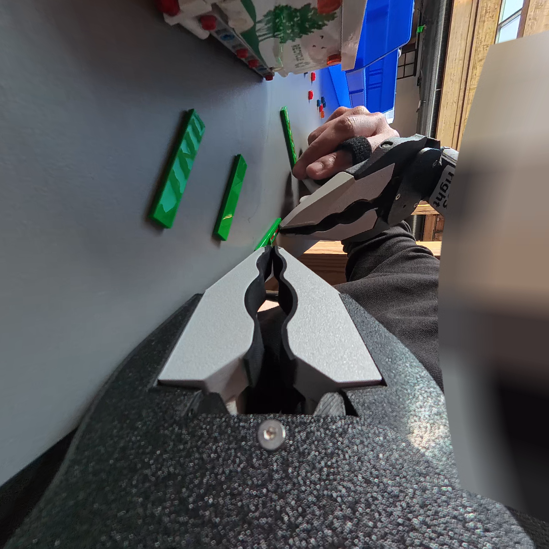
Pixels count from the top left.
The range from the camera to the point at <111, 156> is 6.5 cm.
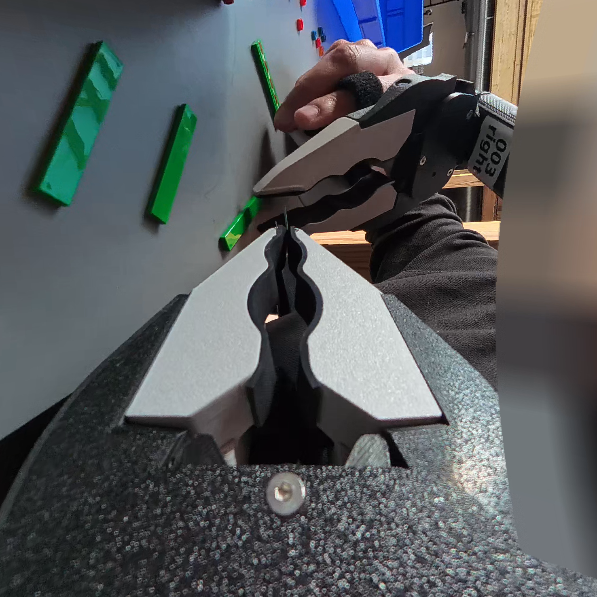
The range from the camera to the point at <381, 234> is 46.2 cm.
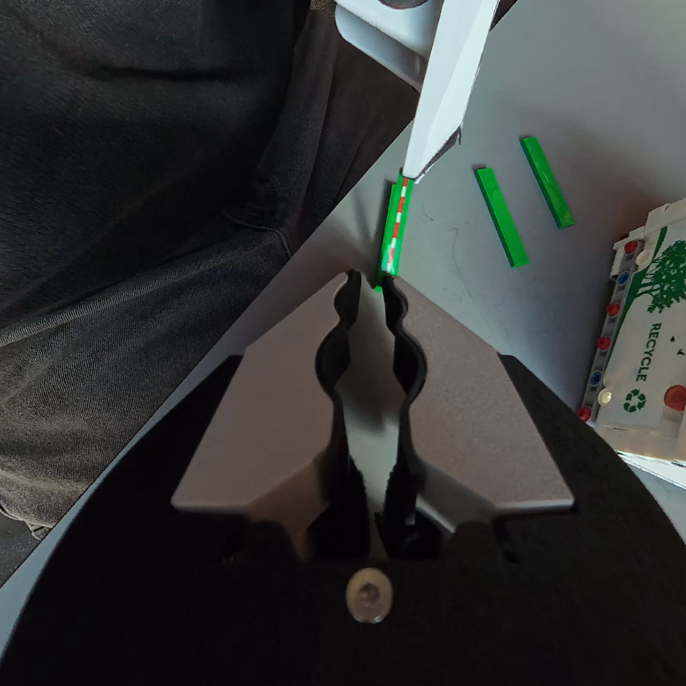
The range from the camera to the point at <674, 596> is 5.1 cm.
